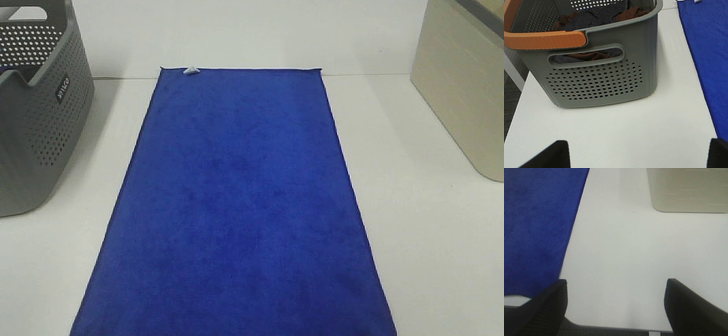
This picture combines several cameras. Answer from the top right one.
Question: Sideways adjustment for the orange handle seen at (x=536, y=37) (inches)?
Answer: 5.5 in to the left

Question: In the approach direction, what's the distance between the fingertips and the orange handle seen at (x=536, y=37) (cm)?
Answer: about 22.0 cm

